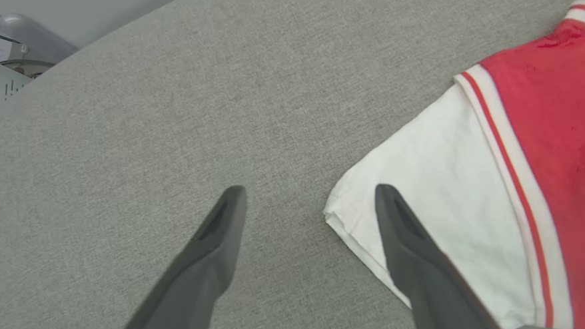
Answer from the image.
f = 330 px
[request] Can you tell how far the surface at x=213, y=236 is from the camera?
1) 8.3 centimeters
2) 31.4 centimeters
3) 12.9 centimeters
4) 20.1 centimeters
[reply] 1
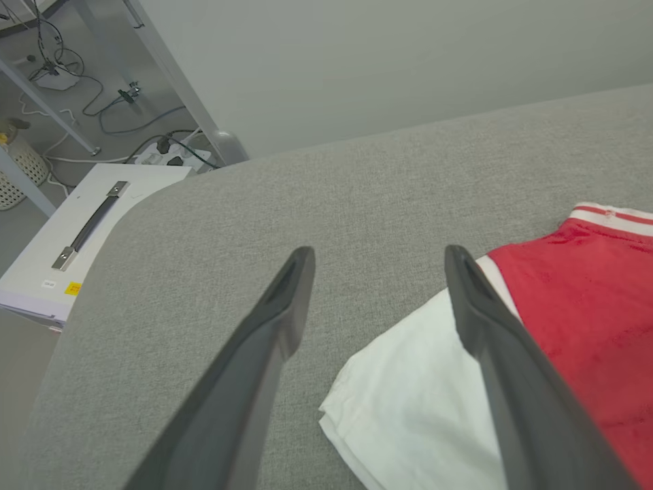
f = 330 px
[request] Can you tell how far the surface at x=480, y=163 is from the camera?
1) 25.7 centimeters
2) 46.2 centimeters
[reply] 1
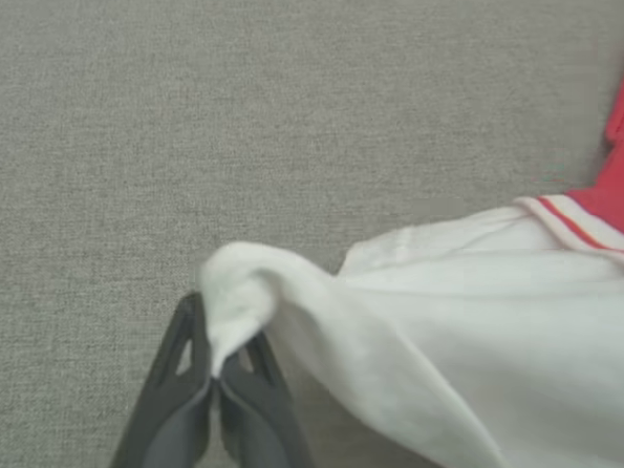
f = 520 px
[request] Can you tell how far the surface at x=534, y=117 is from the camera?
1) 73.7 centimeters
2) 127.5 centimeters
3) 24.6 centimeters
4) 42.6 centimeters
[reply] 3
